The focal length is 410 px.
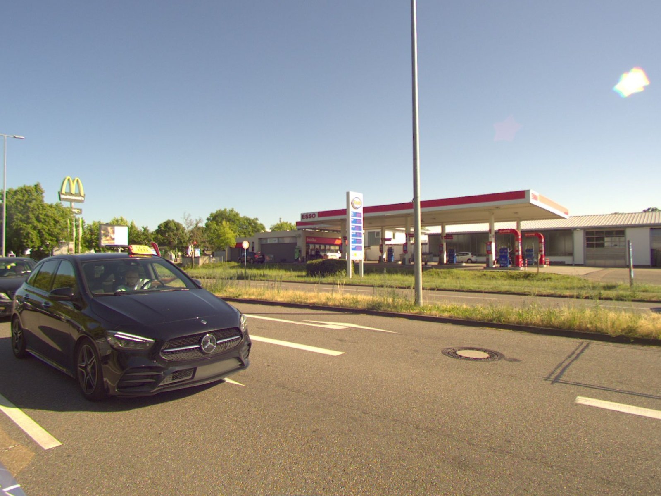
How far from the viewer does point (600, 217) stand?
2184 inches

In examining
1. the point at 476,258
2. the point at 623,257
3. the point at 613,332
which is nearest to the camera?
the point at 613,332

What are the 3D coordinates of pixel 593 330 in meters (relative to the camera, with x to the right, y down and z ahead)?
(4.50, 1.38, 7.36)

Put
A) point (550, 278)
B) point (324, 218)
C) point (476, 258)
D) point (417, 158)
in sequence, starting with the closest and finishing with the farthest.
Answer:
1. point (417, 158)
2. point (550, 278)
3. point (324, 218)
4. point (476, 258)

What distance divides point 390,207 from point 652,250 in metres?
30.0

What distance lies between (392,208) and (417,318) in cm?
3034

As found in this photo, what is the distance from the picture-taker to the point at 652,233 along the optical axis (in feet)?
152

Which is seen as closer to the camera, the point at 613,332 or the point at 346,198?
the point at 613,332

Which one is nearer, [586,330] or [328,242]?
[586,330]

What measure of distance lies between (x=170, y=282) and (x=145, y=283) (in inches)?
15.1

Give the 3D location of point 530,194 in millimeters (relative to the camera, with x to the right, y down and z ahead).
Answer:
(14911, -3904, 31794)

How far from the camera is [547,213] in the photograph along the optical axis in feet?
132

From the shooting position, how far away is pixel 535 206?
113 ft

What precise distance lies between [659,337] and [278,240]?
172 ft

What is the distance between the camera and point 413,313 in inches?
375

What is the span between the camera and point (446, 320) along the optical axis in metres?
8.79

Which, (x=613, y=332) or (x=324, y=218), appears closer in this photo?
(x=613, y=332)

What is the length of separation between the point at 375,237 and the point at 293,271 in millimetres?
32198

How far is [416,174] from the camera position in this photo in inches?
394

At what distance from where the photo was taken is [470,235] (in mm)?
57825

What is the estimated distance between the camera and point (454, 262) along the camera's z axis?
4768cm

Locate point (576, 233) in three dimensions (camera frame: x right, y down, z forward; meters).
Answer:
(28.87, -1.67, 50.37)

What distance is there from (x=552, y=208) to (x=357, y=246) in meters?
19.0
